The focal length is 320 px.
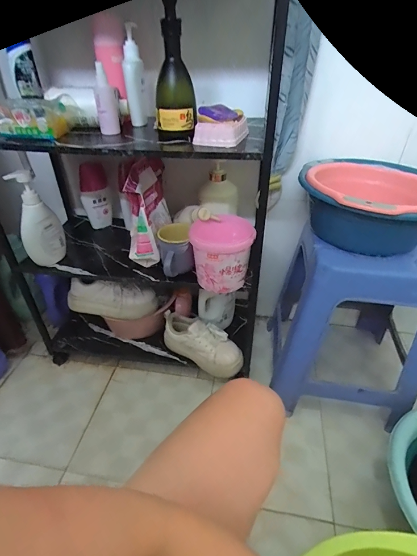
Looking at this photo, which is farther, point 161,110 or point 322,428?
point 322,428

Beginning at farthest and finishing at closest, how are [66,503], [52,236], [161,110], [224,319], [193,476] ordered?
1. [224,319]
2. [52,236]
3. [161,110]
4. [193,476]
5. [66,503]

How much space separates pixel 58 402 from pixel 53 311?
1.057 feet

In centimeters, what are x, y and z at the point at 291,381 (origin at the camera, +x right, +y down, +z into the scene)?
(20.6, 25.7, 79.4)

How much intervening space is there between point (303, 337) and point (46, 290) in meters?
0.799

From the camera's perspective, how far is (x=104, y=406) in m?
0.867

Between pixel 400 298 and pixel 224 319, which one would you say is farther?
pixel 224 319

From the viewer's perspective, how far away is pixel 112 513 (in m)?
0.258

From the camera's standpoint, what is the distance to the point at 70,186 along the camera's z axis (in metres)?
0.985

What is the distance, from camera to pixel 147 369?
0.946 m

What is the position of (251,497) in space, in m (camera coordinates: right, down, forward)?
(0.053, 0.270, 0.391)

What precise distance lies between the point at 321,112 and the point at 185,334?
2.085 feet

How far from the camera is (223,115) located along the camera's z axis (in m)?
0.573

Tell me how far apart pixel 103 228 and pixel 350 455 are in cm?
87.5

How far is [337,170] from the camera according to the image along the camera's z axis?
27.52 inches

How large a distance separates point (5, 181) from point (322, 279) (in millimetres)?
696

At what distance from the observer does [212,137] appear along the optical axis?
571 mm

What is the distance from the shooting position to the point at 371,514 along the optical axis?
0.676m

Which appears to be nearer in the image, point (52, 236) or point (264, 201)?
point (264, 201)

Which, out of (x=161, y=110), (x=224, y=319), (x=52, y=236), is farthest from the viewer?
(x=224, y=319)

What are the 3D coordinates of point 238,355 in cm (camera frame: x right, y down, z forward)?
(8.1, 20.7, 85.1)

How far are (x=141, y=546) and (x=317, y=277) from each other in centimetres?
52.5

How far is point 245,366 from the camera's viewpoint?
87.0 cm
